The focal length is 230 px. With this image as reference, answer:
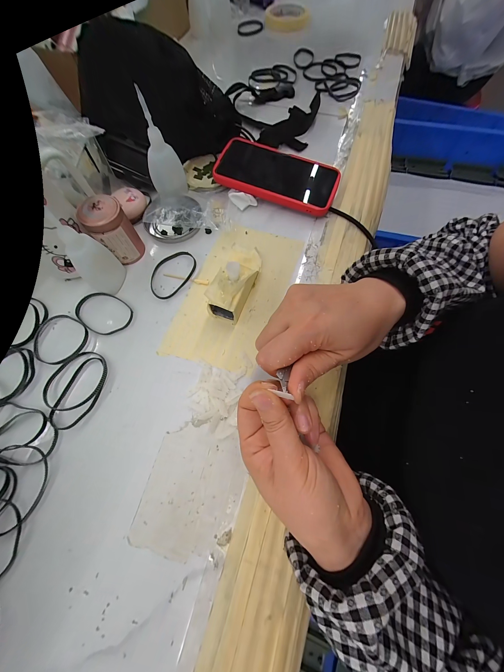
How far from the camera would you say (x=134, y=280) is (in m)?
0.292

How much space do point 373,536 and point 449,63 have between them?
1387mm

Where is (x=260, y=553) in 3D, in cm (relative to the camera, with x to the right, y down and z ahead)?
(0.7, 17.5, 18.9)

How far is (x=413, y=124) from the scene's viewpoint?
0.559 meters

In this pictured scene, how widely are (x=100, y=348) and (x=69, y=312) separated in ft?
0.226

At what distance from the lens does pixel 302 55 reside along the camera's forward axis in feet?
1.594

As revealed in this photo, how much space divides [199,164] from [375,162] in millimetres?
267

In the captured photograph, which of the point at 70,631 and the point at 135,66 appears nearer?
the point at 70,631

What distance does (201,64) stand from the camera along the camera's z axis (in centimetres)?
60.6

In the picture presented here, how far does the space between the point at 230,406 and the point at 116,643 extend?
0.620ft

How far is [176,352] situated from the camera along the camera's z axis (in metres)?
0.258

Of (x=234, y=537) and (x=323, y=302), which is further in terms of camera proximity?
(x=234, y=537)

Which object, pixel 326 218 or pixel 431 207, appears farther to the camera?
pixel 431 207

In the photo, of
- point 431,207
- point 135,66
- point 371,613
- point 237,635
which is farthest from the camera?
point 431,207

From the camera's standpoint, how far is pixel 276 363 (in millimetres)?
164

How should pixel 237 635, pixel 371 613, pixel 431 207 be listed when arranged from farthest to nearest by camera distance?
pixel 431 207 > pixel 237 635 > pixel 371 613

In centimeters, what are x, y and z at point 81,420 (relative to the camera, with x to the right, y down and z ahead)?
(-16.9, 8.4, 23.1)

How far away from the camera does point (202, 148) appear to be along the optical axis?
1.162 ft

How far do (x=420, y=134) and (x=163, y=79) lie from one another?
61.2cm

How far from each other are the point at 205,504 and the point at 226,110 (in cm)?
49.4

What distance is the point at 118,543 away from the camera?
19.8 cm

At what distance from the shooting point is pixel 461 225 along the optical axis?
267 mm

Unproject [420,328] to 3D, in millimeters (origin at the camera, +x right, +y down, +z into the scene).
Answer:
(142, -6, 197)
